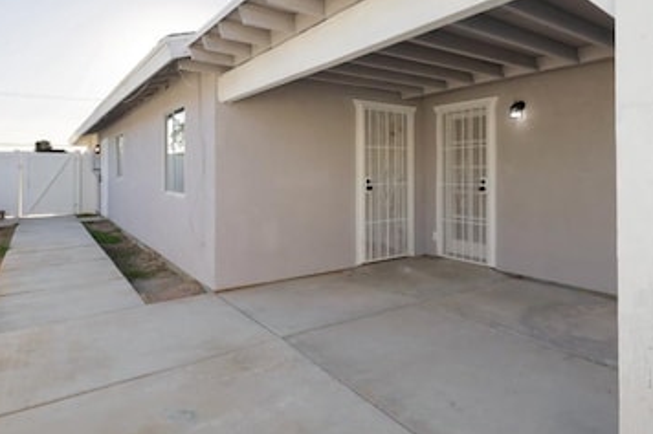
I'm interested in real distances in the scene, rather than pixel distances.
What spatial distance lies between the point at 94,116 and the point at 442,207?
28.3 feet

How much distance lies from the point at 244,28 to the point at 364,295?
3104 millimetres

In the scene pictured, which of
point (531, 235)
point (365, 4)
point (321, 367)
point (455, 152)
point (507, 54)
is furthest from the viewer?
point (455, 152)

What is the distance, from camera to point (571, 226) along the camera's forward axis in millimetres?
4837

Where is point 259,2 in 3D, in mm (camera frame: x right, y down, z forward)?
(-515, -1729, 3294)

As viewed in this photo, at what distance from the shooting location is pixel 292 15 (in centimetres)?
355

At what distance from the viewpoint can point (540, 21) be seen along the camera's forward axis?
3007 mm

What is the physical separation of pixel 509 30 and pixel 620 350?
122 inches

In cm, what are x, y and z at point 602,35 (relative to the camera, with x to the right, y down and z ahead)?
(254, -167, 347)

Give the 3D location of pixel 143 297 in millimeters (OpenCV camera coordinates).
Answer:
(-2113, 905, 5497)

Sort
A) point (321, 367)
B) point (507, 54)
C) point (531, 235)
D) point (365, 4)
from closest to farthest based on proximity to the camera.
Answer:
point (365, 4) < point (321, 367) < point (507, 54) < point (531, 235)

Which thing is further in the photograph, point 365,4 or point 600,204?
point 600,204

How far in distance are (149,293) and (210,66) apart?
2.88 meters

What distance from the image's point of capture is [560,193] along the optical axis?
490cm

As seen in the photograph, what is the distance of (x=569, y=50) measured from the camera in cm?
423

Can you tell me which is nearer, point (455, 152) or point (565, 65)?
point (565, 65)

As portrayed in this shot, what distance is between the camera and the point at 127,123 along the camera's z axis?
10.5 m

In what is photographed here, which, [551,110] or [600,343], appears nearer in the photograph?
[600,343]

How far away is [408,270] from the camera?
19.8 ft

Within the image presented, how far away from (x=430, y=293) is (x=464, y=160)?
92.5 inches

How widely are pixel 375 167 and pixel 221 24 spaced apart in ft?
10.8

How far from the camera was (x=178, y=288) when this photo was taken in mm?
5830

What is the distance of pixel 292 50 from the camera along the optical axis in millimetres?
3701
